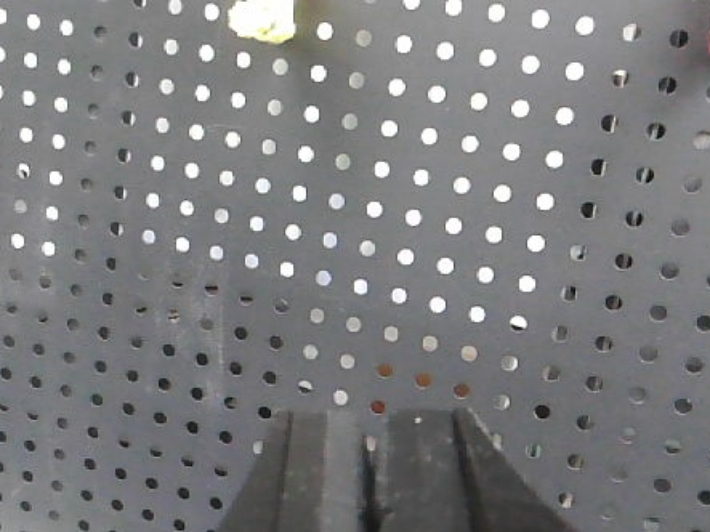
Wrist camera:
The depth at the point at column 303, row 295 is 0.334 m.
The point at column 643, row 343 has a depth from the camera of 0.298 m.
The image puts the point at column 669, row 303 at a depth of 0.293 m.
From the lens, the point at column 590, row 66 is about 0.286 m away.
